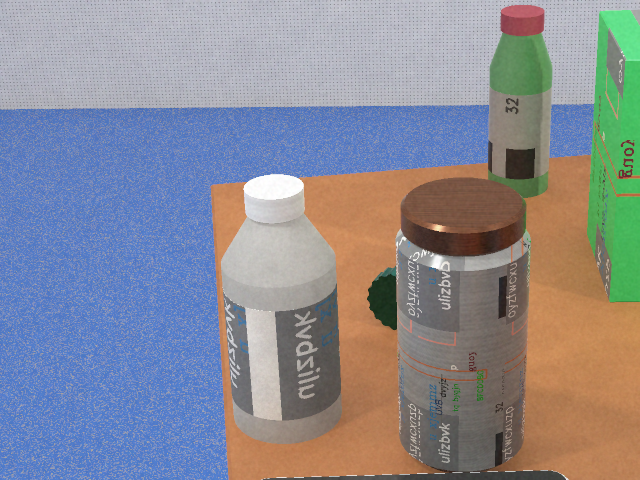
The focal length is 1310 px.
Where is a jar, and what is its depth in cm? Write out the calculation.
Pixel: (462, 323)
Edges: (463, 177), (463, 471)
Span in the image = 471 - 177 = 294 px
Physical span: about 14.6 cm
Distance = focal length * physical span / span in the image = 1310 * 14.6 / 294 = 65.1 cm
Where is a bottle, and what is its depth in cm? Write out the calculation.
Pixel: (281, 318)
Edges: (274, 175), (286, 443)
Span in the image = sqrt((286 - 274)^2 + (443 - 175)^2) = 268 px
Physical span: about 14.2 cm
Distance = focal length * physical span / span in the image = 1310 * 14.2 / 268 = 69.4 cm
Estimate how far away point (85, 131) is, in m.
3.288
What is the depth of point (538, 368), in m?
0.744
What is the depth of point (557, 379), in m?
0.733
